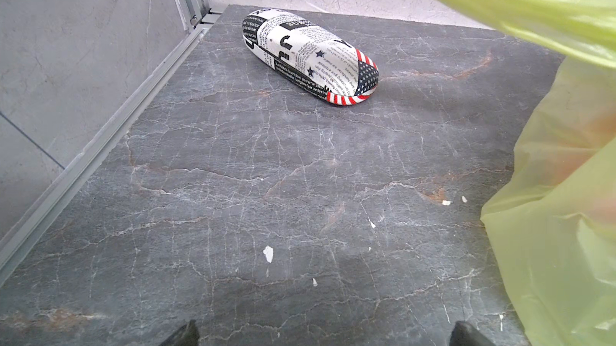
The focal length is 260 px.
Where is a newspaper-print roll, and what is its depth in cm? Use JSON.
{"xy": [293, 45], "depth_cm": 22.8}
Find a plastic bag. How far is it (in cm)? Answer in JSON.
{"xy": [589, 220], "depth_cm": 11.1}
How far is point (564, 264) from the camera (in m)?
0.121
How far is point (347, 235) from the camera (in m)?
0.171
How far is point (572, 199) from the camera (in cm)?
11.8
